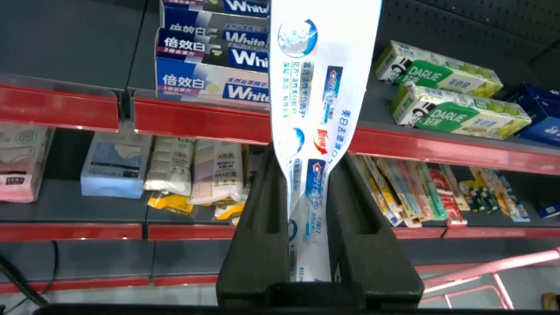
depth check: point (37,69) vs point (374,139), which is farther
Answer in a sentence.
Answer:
Ranking point (37,69) and point (374,139) by depth, the farther comes out as point (374,139).
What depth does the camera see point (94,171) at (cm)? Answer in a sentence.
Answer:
Point (94,171) lies at roughly 61.7 cm from the camera.
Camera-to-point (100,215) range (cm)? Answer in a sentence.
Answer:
The estimated depth of point (100,215) from the camera is 62.1 cm.
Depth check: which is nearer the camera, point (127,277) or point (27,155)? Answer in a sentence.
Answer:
Looking at point (127,277) and point (27,155), what sits nearer the lens is point (27,155).
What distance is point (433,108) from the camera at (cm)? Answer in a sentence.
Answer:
Point (433,108) sits 39.4 cm from the camera.
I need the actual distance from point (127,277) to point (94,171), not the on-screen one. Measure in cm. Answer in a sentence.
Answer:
The segment joining point (127,277) and point (94,171) has a length of 48.4 cm.
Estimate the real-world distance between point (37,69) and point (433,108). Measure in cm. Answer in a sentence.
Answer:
As the crow flies, point (37,69) to point (433,108) is 46.4 cm.
